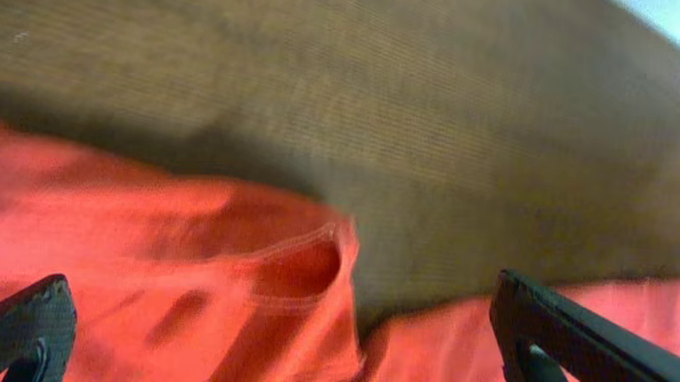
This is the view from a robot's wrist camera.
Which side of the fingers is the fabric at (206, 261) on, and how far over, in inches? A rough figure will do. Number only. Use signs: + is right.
-1
